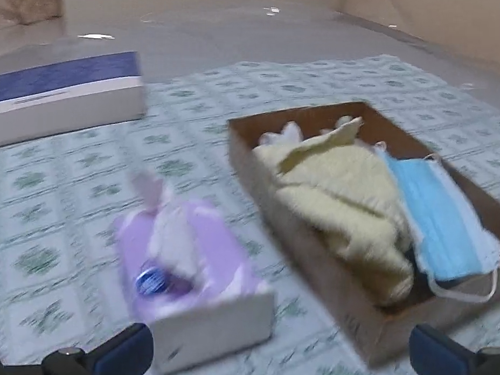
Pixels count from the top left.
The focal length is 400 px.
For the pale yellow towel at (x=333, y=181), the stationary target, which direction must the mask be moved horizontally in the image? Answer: left
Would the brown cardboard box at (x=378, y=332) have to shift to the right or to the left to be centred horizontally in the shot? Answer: left
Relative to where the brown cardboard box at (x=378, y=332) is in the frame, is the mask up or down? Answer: up
